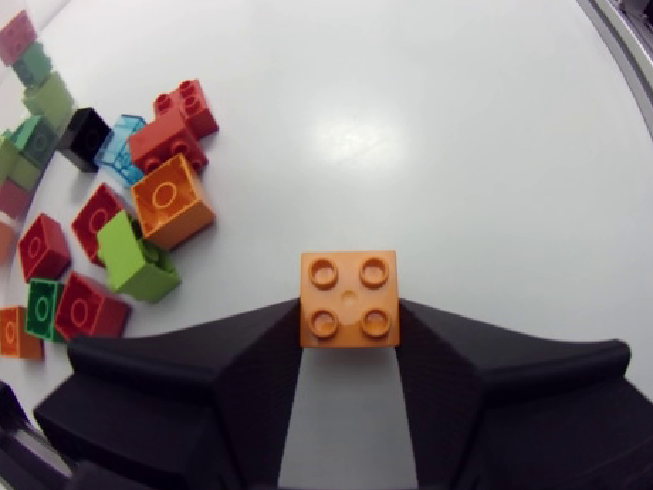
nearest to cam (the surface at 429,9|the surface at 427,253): surface at 427,253
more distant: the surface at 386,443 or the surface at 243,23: surface at 243,23
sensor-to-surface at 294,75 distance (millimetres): 178
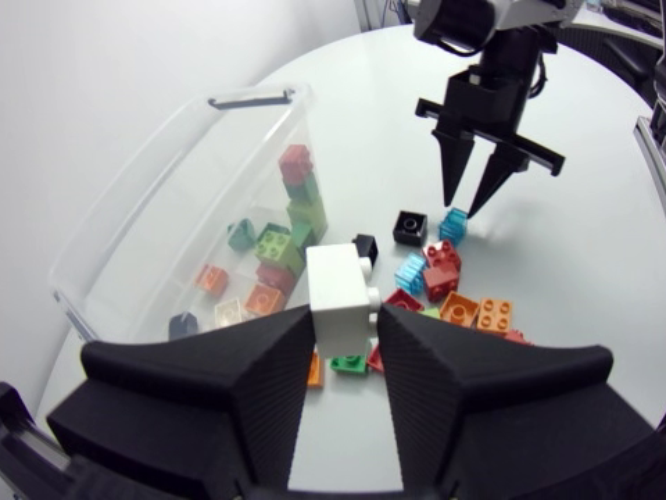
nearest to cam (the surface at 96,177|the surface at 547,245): surface at 547,245
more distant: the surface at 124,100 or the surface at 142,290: surface at 124,100
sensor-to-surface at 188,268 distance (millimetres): 176
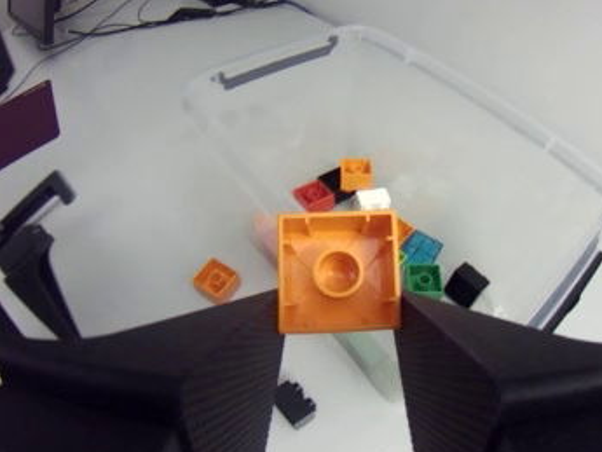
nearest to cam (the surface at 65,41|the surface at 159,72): surface at 159,72
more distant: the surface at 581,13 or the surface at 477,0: surface at 477,0
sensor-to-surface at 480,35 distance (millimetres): 490
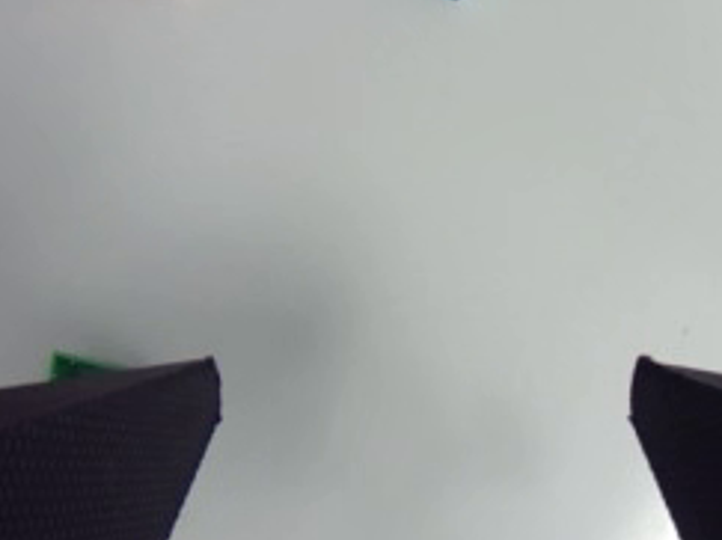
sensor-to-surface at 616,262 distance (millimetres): 220
